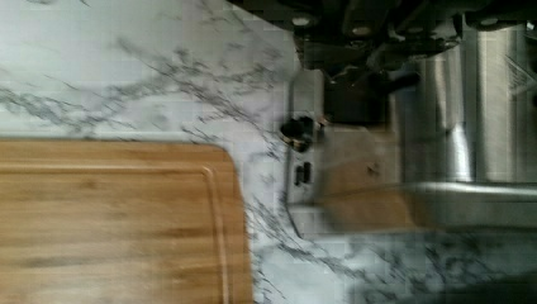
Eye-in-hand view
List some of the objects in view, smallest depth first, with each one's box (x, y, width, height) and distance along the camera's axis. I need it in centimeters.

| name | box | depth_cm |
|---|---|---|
| stainless steel sink | [287, 28, 250, 206] | 18.3 |
| wooden cutting board | [0, 141, 252, 163] | 27.0 |

